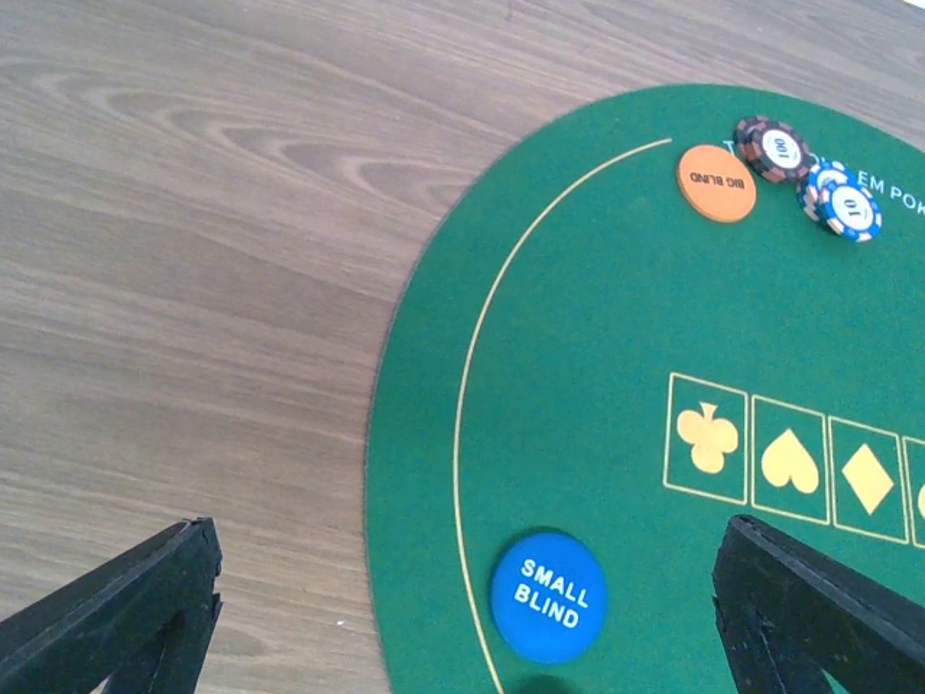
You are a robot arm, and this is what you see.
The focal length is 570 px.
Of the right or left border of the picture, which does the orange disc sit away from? Left.
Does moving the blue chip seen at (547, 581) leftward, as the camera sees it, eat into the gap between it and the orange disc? No.
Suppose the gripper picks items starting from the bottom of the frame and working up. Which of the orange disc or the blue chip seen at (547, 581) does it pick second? The orange disc.
